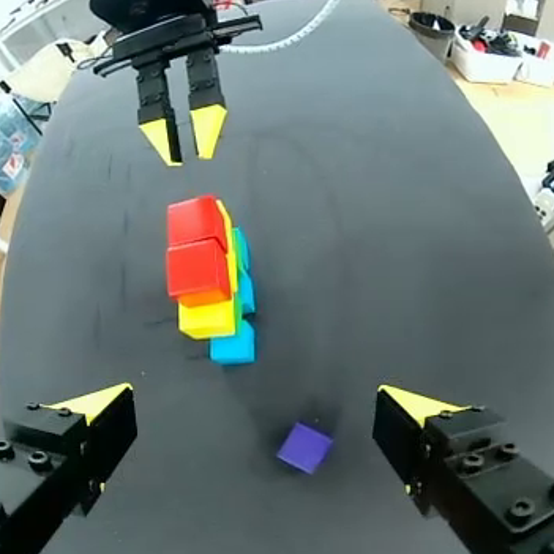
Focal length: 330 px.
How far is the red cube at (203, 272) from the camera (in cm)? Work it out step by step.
Actual size ≈ 3.4 cm
Opposite edges: (167, 277), (227, 269)
Size in the image = √((227 - 167)² + (277 - 269)²) = 61 px
Distance = focal length · actual size / size in the image = 330 · 3.4 / 61 = 18.4 cm
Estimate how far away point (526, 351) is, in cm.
22.5
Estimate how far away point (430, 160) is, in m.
0.319
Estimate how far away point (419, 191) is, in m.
0.307
